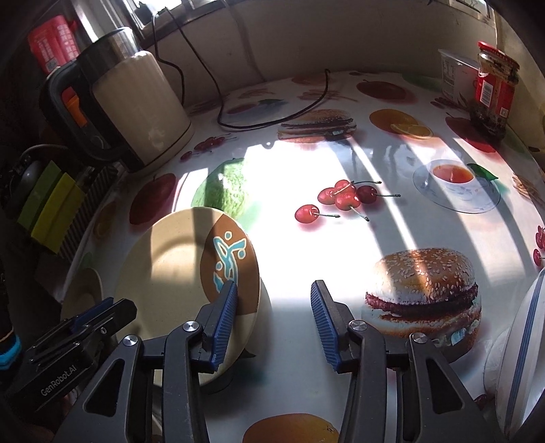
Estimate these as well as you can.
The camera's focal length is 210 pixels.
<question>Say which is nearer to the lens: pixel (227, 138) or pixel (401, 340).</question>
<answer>Pixel (401, 340).</answer>
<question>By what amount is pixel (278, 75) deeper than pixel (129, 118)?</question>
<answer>144 mm.</answer>
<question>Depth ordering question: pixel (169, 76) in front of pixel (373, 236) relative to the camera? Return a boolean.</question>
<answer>False</answer>
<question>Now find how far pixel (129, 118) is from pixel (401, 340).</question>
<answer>347 mm.</answer>
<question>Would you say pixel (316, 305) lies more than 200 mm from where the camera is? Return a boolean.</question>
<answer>False</answer>
